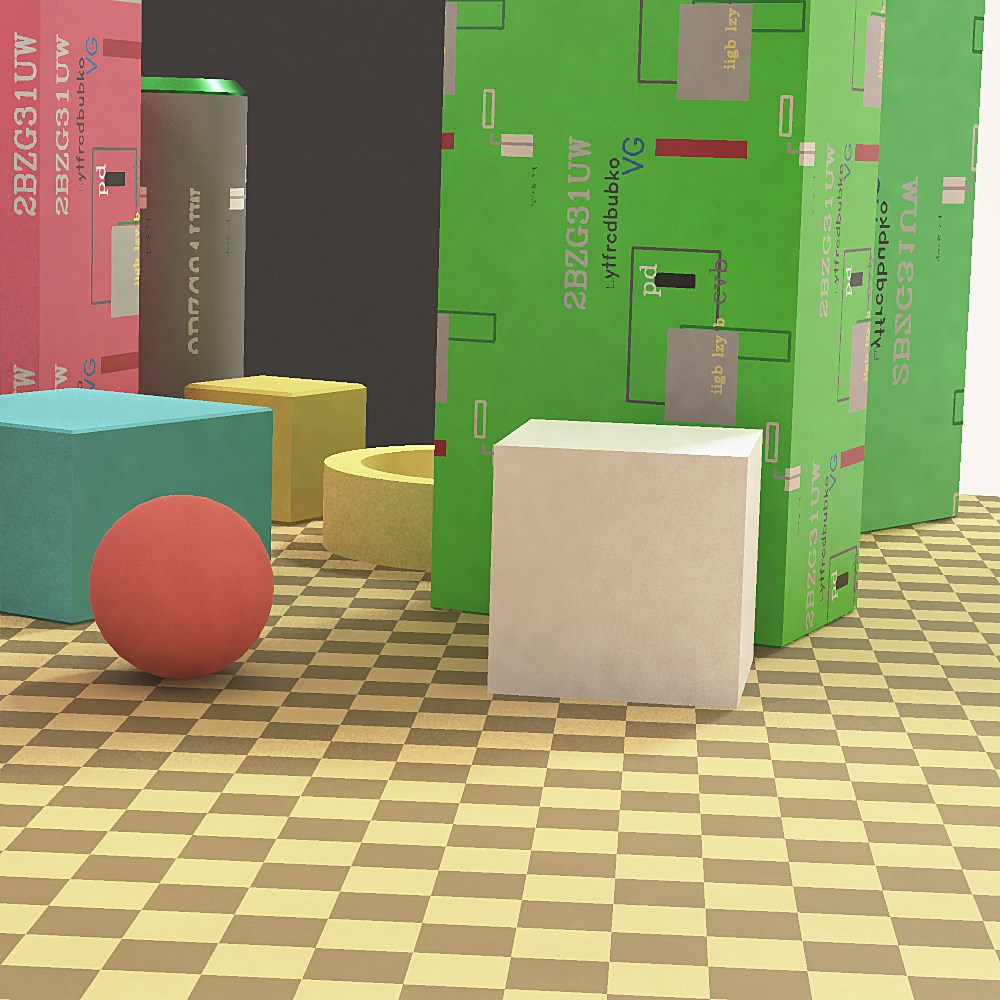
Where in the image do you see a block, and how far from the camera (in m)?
[624,562], 0.546 m

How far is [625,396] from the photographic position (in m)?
0.62

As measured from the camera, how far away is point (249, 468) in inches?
26.25

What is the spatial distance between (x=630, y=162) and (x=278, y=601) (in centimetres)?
14.4

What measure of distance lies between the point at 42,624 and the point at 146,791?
0.526 feet

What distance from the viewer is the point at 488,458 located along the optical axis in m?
0.64

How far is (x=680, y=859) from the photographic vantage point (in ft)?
1.41

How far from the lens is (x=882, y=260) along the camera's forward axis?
0.79 m

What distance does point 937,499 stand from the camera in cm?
82.8

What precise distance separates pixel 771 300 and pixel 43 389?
231mm

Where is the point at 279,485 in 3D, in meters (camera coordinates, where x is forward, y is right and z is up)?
(0.781, -0.067, 0.004)

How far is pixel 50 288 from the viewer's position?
0.73m

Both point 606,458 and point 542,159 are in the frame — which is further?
point 542,159

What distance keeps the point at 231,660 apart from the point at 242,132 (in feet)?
1.06

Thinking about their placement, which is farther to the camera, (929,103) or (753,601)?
(929,103)

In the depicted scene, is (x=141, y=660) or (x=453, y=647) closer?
(x=141, y=660)

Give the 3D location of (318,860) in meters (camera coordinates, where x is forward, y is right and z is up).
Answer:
(0.424, -0.030, -0.059)

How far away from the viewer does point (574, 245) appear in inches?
24.49
